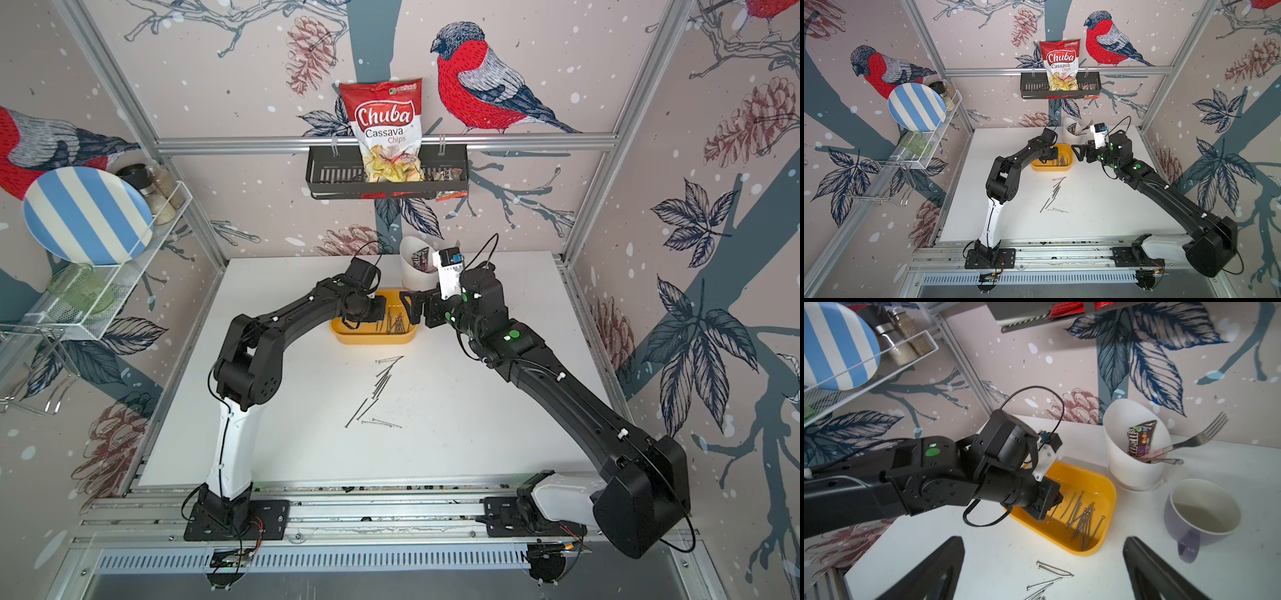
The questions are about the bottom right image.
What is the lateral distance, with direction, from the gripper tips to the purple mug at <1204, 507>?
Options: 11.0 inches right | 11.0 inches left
11.0 inches right
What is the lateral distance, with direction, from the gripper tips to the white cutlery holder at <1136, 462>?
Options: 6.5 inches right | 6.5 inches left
6.5 inches right
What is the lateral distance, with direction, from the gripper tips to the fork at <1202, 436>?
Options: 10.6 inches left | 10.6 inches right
10.6 inches right
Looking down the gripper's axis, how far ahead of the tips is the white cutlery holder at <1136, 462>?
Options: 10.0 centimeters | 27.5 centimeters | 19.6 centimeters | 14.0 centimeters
19.6 centimeters
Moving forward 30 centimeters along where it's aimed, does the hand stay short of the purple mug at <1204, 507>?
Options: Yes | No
No
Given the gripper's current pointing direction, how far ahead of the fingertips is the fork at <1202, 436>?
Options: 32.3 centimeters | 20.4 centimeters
20.4 centimeters
